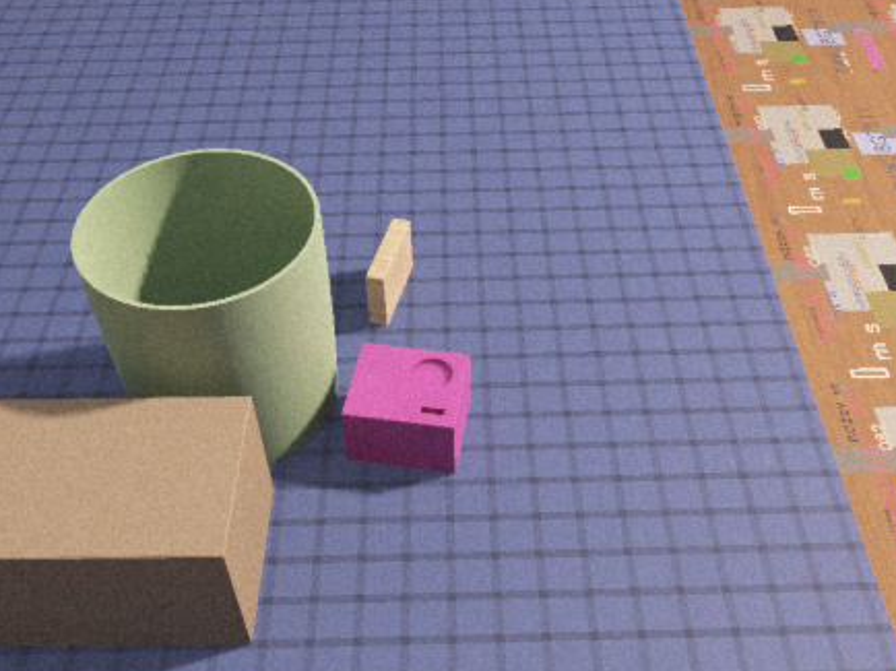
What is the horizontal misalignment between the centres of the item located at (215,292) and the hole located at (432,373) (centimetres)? 12.8 centimeters
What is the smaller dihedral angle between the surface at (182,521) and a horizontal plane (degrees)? 0°
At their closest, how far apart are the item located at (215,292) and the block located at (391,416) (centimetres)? 1.6 centimeters
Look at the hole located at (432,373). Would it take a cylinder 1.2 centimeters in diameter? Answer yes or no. yes
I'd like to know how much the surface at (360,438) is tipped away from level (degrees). 90°
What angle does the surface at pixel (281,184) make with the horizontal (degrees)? 90°
